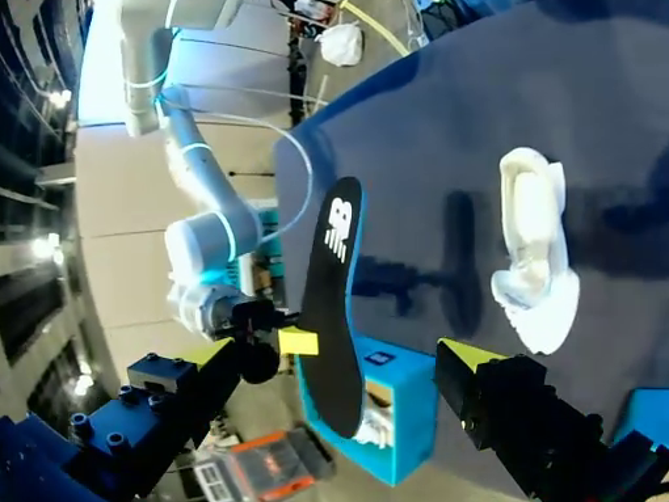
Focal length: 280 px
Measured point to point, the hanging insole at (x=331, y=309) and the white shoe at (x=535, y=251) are 25.3cm apart.
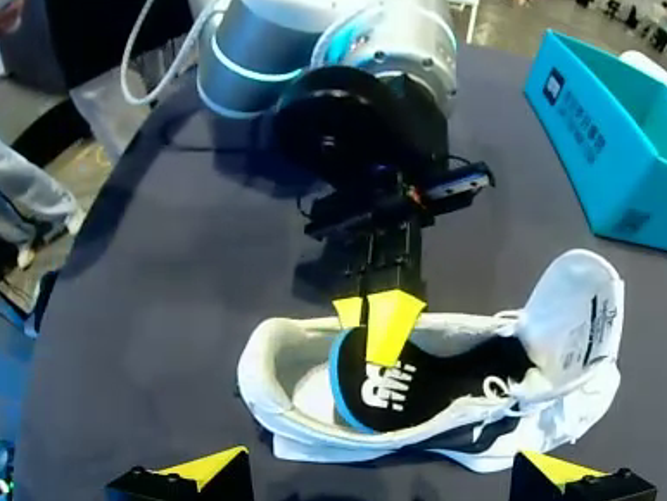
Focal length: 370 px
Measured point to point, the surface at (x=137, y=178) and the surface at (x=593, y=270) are 49.5cm apart.
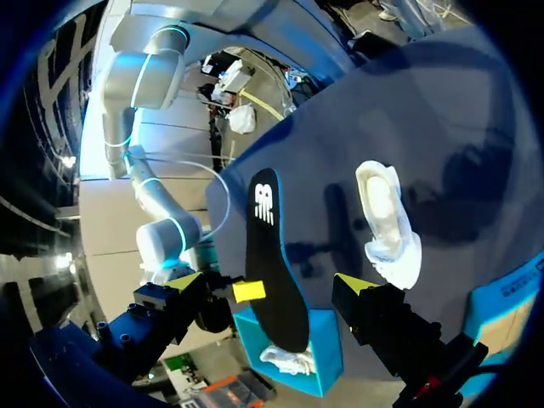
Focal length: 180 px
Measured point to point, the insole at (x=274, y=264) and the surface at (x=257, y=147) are 55.6cm apart.
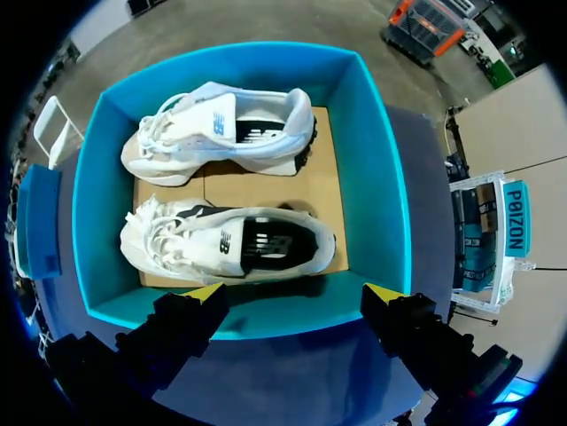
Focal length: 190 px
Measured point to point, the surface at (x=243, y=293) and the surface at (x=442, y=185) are 46.5cm apart.
